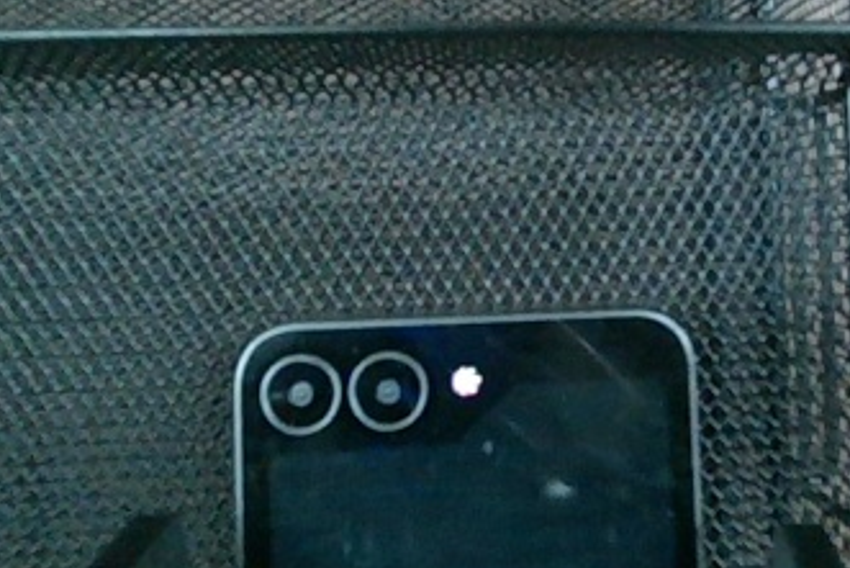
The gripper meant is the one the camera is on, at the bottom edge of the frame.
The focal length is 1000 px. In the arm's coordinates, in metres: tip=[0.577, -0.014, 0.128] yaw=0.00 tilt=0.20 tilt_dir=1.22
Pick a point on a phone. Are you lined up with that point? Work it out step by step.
Phone: pixel (471, 502)
Going straight down, the gripper lands at: (487, 546)
Error right in the picture ≈ -0.002 m
Error up in the picture ≈ 0.010 m
Picture right, in the arm's axes = (cos(yaw), sin(yaw)) = (cos(0.00), sin(0.00)) = (1.000, 0.000)
Picture up, in the arm's axes = (-sin(yaw), cos(yaw)) = (0.000, 1.000)
Move = error right × picture right + error up × picture up = -0.002 × (1.000, 0.000) + 0.010 × (0.000, 1.000) = (-0.002, 0.010) m
Target = tip + move = (0.577, -0.014) + (-0.002, 0.010) = (0.575, -0.004) m
Distance to move = √((-0.002)² + 0.010²) = 0.010 m
Lined up (within 0.02 m)? 0.010 < 0.02, so yes
